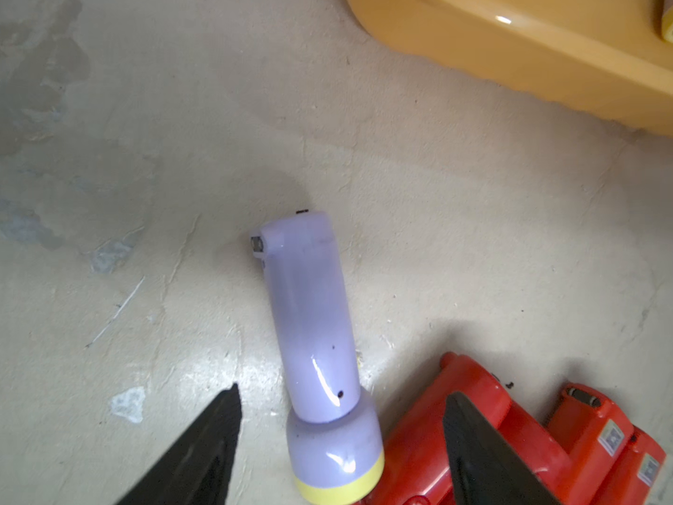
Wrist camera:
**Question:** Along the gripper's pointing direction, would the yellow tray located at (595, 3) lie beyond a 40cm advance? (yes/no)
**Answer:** No

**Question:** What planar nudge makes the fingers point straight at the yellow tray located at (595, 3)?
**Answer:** Right 15.7cm, then up 11.8cm

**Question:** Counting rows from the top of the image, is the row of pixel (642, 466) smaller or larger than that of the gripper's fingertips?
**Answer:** Larger

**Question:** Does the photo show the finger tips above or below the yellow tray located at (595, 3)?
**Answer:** Below

